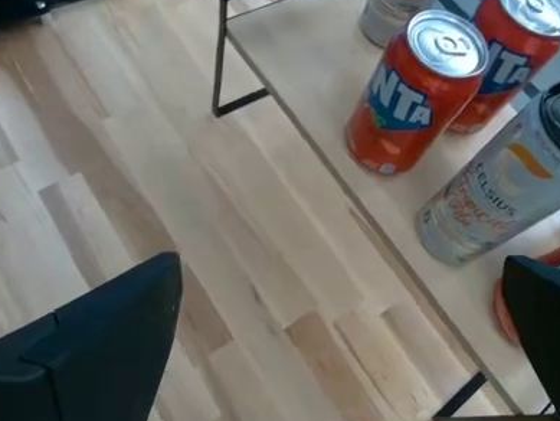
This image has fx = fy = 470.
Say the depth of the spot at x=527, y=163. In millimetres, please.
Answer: Looks like 235 mm.
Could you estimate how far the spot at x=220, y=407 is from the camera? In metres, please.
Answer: Close to 0.427 m.
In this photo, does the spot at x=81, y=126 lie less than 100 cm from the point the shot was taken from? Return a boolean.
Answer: true
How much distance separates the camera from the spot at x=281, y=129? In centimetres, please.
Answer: That's 55.7 cm.
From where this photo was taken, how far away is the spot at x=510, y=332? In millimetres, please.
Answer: The camera is 323 mm from the spot at x=510, y=332.
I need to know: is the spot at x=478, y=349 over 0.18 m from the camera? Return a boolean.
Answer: true
